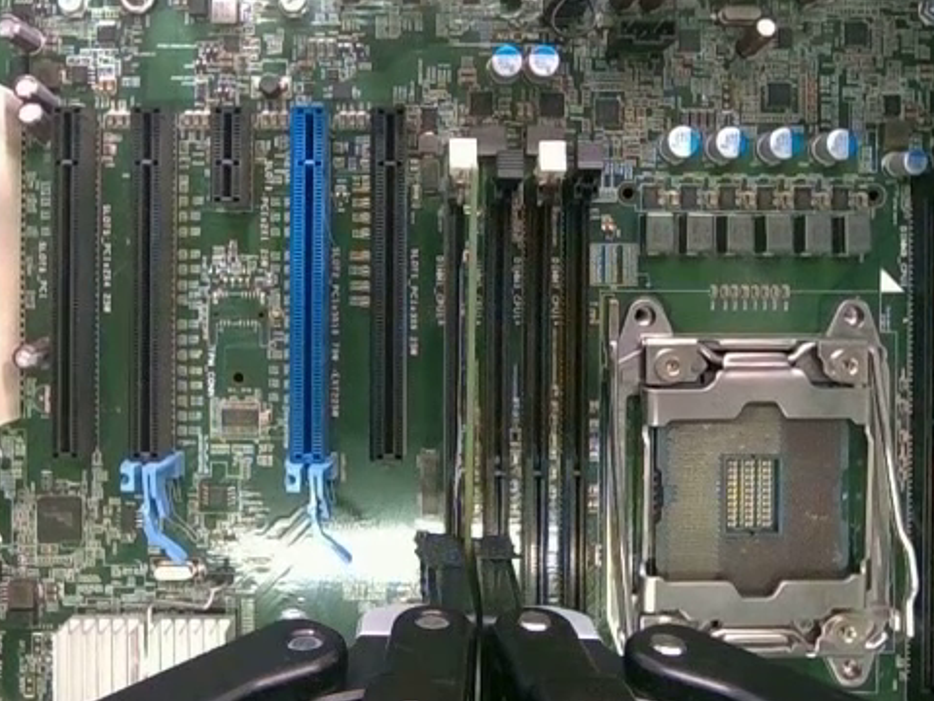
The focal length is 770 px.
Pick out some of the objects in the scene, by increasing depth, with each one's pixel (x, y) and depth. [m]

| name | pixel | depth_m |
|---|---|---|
| black expansion slot | [74, 133] | 0.195 |
| silver cylindrical capacitor | [835, 147] | 0.196 |
| silver cylindrical capacitor | [775, 147] | 0.196 |
| silver cylindrical capacitor | [724, 147] | 0.197 |
| silver cylindrical capacitor | [680, 143] | 0.198 |
| black expansion slot | [230, 125] | 0.198 |
| black expansion slot | [152, 133] | 0.199 |
| black expansion slot | [388, 160] | 0.199 |
| silver cylindrical capacitor | [899, 164] | 0.201 |

